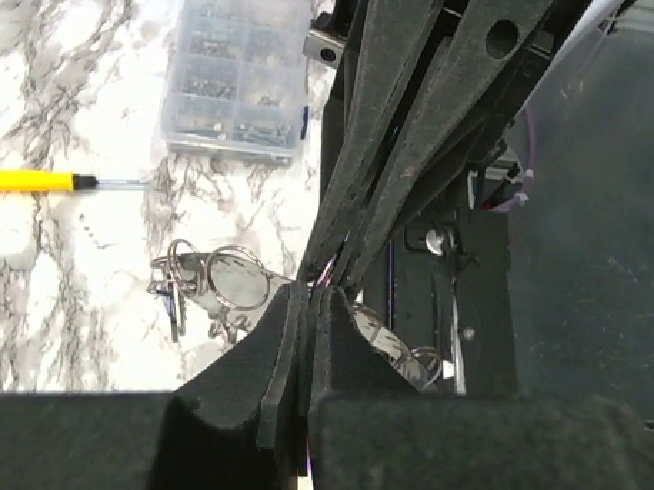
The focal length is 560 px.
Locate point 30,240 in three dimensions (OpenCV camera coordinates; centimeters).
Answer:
(-27.1, -0.4, 51.6)

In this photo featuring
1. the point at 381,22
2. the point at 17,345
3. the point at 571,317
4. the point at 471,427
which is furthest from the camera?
the point at 571,317

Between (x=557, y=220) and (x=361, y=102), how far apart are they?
533mm

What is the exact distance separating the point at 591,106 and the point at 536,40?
60.0 centimetres

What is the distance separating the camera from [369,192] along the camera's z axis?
15.1 cm

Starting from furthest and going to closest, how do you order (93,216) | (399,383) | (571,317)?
(571,317) → (93,216) → (399,383)

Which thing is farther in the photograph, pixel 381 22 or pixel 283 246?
pixel 283 246

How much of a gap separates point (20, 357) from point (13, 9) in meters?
0.382

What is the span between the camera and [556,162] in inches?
25.40

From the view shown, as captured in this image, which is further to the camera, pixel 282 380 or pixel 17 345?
pixel 17 345

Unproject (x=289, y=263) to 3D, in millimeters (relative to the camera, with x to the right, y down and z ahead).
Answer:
(-37, 18, 548)

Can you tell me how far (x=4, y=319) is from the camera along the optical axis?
1.600ft

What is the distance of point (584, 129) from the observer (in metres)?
0.671

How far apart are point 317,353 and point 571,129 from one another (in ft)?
2.184

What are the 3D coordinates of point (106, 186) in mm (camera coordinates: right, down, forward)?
(-214, -57, 546)

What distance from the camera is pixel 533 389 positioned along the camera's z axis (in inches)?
21.28

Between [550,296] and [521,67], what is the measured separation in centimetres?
46.2

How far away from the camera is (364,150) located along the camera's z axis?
14.5 centimetres

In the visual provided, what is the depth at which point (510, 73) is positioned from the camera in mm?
164

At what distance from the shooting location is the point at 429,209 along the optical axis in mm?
584

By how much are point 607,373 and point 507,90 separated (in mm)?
482

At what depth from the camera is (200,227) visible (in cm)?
54.7

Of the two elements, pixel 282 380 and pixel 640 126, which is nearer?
pixel 282 380
